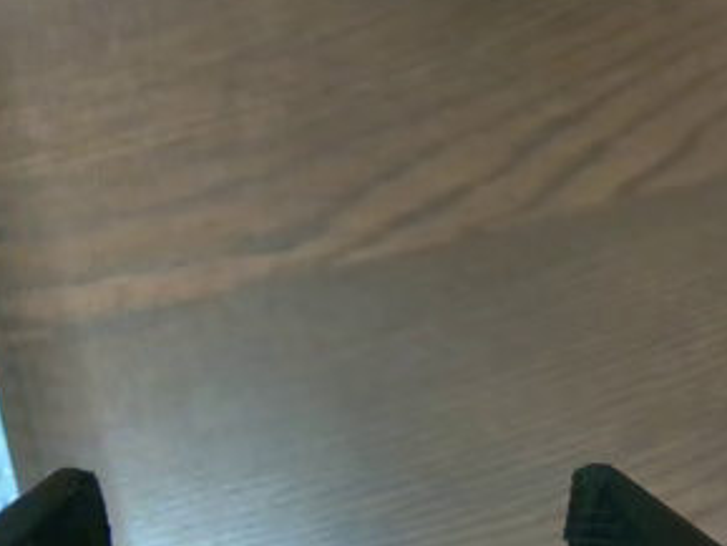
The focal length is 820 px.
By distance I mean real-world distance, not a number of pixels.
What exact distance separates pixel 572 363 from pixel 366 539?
0.13 meters

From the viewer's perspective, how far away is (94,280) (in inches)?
15.41

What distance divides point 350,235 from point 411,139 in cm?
5.6

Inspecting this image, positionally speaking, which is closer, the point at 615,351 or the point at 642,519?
the point at 642,519

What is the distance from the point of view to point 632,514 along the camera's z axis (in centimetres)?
8.0

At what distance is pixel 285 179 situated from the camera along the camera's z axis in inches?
15.69

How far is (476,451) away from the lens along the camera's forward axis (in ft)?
1.30

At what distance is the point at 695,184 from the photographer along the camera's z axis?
1.338 ft

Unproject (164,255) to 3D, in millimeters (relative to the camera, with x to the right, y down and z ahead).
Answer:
(-97, -9, 394)

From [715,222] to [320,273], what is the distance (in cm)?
19.5

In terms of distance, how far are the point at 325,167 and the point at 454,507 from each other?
17.3 centimetres

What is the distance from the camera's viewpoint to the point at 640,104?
16.10 inches

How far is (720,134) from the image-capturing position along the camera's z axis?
0.41 meters

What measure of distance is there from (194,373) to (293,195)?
98mm

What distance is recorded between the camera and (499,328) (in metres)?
0.40

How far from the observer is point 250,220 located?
0.40 metres

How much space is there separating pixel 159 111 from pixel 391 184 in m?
0.12

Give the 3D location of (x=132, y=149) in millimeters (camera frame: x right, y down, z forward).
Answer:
(-115, -61, 396)

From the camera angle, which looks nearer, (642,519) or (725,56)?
(642,519)

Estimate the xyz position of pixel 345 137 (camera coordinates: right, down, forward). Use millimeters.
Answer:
(-9, -67, 401)
